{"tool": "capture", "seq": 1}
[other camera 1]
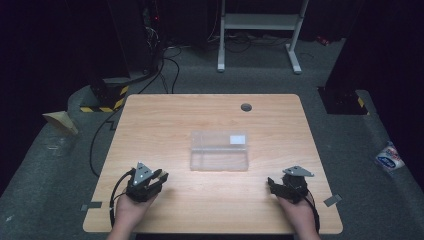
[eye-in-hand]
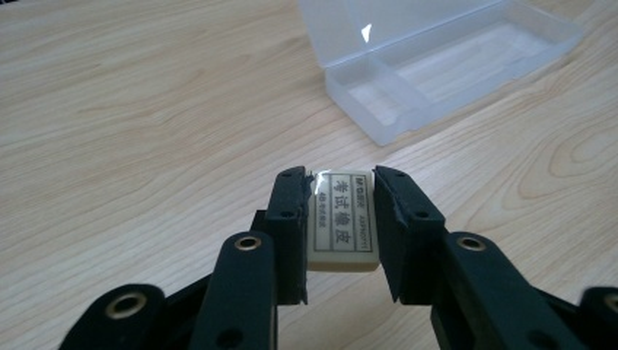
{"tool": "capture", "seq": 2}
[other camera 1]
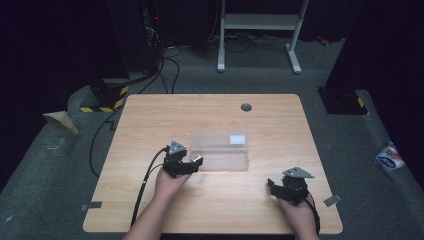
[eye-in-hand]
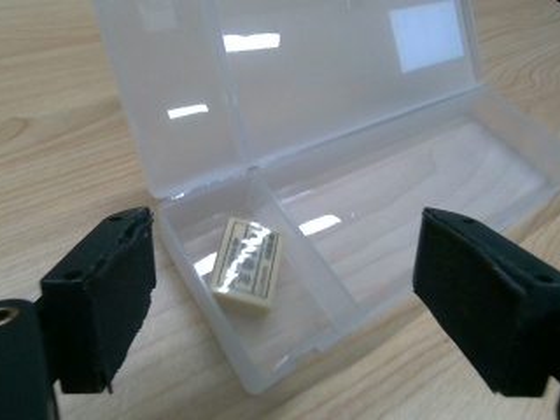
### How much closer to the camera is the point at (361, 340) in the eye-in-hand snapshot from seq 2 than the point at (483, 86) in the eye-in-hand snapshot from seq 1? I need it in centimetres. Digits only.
8.6

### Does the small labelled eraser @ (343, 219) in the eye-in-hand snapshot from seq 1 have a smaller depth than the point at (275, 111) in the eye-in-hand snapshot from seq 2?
yes

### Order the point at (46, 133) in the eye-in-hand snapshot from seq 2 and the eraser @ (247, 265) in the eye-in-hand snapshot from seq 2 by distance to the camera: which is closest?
eraser @ (247, 265) in the eye-in-hand snapshot from seq 2

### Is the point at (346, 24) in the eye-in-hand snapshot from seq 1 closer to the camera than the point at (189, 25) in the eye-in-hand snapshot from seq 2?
no

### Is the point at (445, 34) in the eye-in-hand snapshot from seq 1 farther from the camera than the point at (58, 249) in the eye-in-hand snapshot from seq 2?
yes

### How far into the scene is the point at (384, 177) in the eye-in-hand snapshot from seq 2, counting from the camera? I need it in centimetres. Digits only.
19.9

